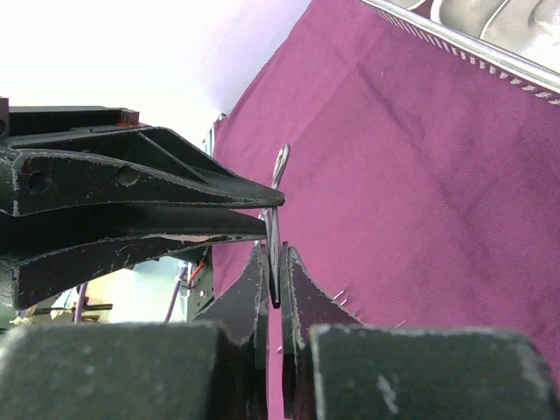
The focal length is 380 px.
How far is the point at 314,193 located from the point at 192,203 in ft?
0.743

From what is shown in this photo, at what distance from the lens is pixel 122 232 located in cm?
16.3

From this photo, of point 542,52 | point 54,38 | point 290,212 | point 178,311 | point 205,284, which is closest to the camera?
point 542,52

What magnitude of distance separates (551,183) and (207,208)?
0.183 meters

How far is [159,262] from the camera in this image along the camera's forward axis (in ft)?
2.465

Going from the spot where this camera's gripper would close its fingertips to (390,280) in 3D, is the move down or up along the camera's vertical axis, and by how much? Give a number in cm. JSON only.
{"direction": "down", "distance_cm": 3.3}

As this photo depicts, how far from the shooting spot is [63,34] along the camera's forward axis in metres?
0.617

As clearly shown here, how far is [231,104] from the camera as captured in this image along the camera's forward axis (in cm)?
74.8

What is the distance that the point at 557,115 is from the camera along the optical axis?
209mm

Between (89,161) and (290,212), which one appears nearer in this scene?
(89,161)

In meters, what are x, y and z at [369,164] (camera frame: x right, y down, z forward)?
(0.078, -0.040, 0.329)

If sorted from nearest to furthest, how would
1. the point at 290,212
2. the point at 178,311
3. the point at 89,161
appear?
the point at 89,161 < the point at 290,212 < the point at 178,311

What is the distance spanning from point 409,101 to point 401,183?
7.4 centimetres

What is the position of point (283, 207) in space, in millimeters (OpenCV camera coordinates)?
(4, -2, 427)

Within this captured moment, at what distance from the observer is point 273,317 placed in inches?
3.14

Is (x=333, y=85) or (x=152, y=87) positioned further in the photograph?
(x=152, y=87)

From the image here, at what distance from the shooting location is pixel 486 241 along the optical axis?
219mm

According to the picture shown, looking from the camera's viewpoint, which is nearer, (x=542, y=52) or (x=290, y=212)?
(x=542, y=52)

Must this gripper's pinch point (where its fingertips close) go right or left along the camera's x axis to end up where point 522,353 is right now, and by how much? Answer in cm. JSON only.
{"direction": "right", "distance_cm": 2.2}

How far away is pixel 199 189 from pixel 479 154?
7.16 inches

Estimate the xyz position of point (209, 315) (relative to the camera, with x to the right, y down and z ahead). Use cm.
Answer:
(-1.5, 2.2, 8.0)

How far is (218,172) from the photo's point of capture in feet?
0.662

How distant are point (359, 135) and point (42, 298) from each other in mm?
289

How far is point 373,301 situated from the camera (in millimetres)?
273

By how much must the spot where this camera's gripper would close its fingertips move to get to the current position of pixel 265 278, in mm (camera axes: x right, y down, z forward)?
(-3, 2, -43)

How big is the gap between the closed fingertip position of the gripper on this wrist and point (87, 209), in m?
0.085

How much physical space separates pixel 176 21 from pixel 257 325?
666mm
